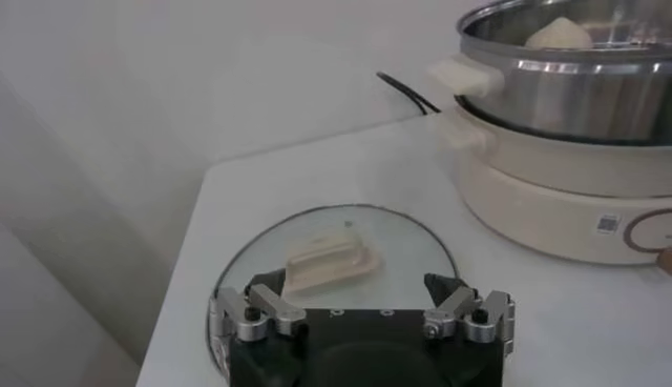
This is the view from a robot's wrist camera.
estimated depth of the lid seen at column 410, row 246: 16 inches.
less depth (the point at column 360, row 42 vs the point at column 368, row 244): The point at column 368, row 244.
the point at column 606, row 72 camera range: 10 inches.
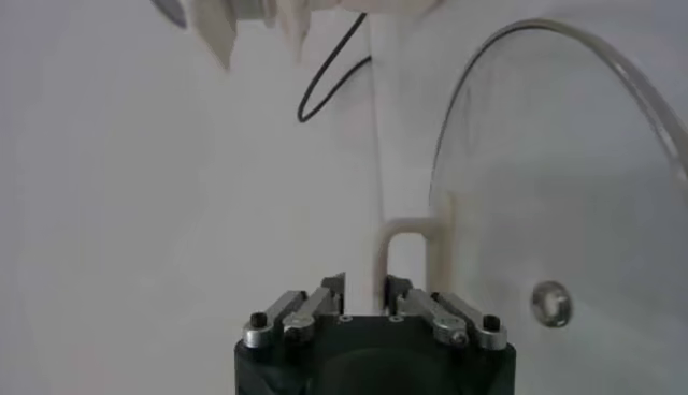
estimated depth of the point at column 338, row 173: 22 inches.
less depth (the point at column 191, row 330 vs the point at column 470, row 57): The point at column 470, row 57.
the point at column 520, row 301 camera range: 8 inches.
